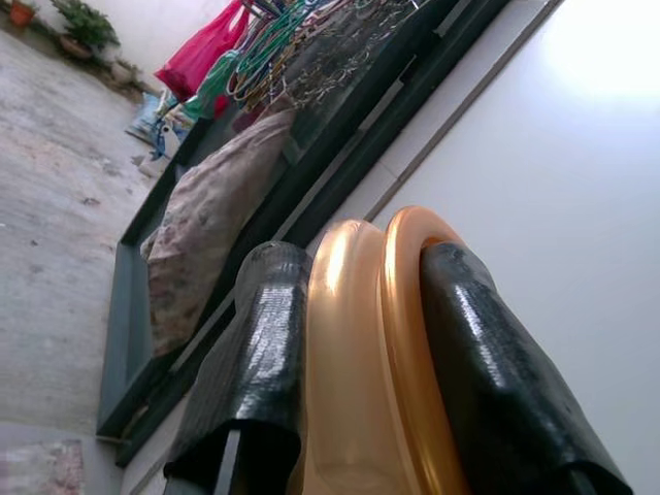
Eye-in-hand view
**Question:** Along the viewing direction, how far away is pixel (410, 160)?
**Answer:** 687 millimetres

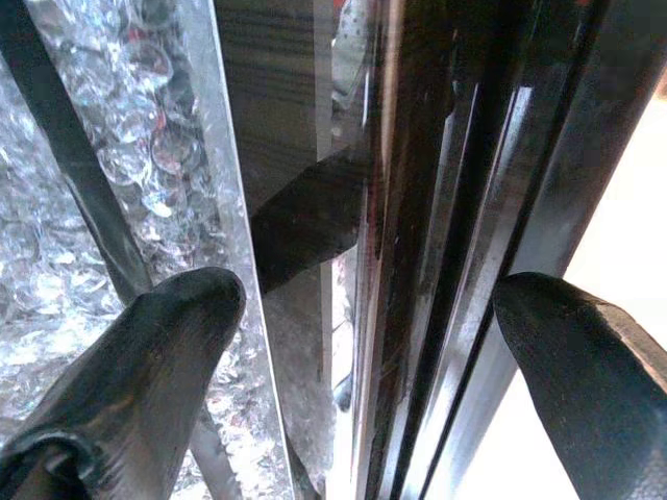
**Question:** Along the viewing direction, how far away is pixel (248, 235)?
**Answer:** 107 millimetres

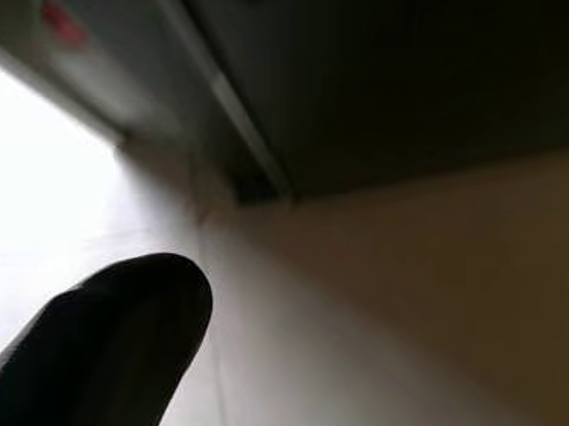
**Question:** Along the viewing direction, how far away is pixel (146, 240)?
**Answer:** 725 millimetres

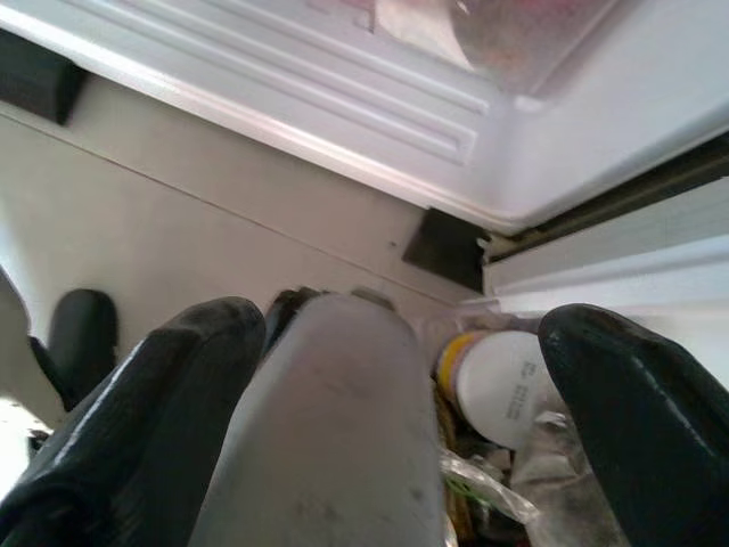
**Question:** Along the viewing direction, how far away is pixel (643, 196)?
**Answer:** 238 millimetres

